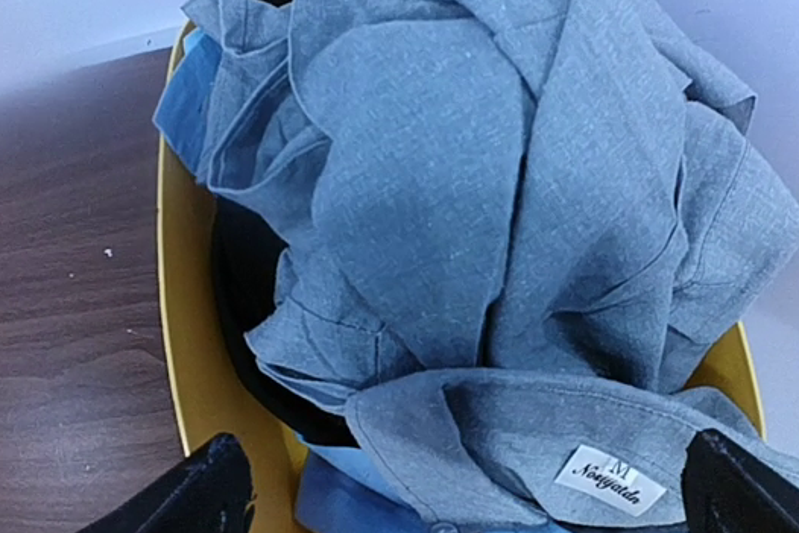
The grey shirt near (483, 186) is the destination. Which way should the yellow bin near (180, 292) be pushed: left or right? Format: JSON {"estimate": "right"}
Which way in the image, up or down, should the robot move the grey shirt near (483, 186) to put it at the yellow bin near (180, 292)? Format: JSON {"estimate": "down"}
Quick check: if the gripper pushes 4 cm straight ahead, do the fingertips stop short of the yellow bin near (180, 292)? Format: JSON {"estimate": true}
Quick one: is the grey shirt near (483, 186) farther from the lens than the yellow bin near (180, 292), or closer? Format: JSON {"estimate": "closer"}
